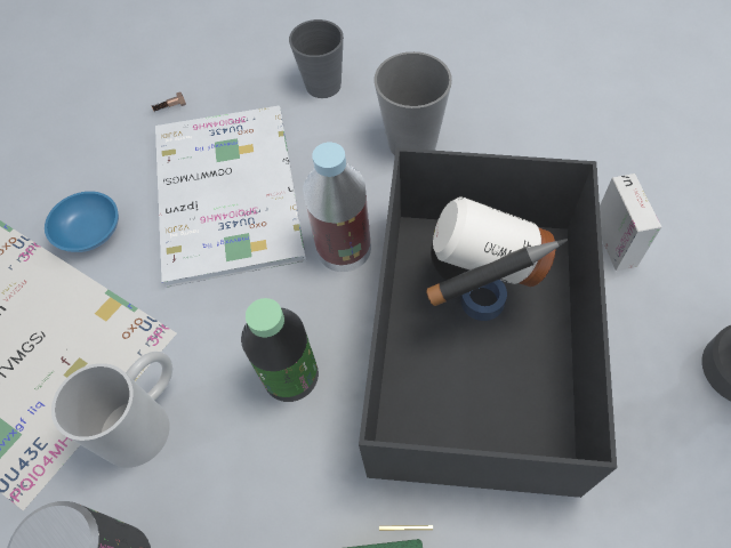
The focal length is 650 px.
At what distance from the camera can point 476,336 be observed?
674 millimetres

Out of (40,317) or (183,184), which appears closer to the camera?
(40,317)

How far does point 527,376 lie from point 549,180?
0.662 feet

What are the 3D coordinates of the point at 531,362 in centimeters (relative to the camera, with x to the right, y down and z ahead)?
(17.0, 9.1, 65.6)

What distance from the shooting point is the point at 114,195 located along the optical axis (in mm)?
794

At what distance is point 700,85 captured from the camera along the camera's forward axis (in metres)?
0.833

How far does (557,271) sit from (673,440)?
208 mm

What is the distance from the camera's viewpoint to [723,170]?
30.06 inches

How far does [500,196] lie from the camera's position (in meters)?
0.695

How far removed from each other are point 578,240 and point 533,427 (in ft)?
0.654

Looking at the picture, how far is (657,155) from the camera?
0.780 m

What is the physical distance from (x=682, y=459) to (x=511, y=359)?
186mm

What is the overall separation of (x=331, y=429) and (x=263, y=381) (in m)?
0.083

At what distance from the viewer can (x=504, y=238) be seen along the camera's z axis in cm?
57.3

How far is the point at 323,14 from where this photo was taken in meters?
0.935

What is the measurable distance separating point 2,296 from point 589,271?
621 mm

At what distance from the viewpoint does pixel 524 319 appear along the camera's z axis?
0.680m

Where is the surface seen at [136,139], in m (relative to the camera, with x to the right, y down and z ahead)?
(-0.286, -0.168, 0.836)

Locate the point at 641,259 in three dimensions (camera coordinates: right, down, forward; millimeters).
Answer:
(301, -15, 692)
